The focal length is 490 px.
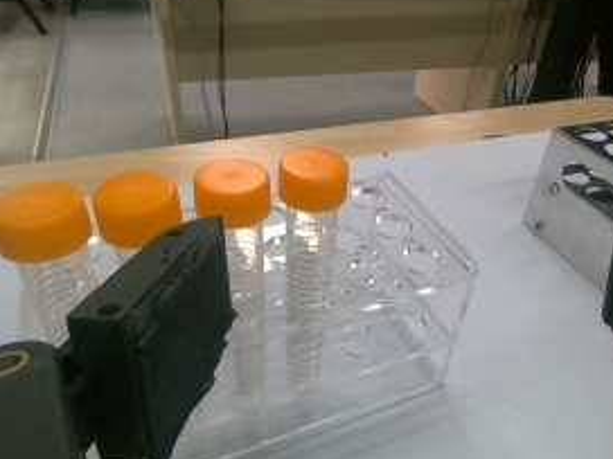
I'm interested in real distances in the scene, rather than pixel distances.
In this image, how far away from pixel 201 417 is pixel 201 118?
6.236 ft

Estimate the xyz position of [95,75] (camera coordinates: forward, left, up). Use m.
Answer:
(2.467, 0.988, 0.734)

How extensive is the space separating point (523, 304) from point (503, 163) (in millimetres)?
175

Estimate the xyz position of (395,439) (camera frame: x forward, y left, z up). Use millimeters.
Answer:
(203, -38, -89)

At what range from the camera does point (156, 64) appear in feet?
8.635

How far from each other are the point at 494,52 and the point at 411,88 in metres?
0.831

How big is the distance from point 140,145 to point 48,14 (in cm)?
196.0

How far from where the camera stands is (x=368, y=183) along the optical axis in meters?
0.234

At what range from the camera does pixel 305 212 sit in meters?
0.146

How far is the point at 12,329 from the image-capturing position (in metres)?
0.253

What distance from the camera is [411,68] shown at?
163.2cm

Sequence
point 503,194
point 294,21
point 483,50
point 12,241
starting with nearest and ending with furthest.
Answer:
point 12,241 → point 503,194 → point 294,21 → point 483,50

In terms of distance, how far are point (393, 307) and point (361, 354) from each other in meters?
0.036

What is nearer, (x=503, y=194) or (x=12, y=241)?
(x=12, y=241)

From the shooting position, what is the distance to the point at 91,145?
6.202 ft

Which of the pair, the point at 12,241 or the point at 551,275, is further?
the point at 551,275

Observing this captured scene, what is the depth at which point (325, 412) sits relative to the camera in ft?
0.692

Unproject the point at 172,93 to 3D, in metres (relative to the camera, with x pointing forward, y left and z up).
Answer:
(1.528, 0.394, 0.408)

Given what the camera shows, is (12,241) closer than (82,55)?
Yes

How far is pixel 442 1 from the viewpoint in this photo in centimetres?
152.1

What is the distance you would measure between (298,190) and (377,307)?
57 mm

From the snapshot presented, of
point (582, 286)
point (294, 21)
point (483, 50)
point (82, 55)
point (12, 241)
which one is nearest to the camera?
point (12, 241)

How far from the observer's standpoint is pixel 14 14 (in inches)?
127.92
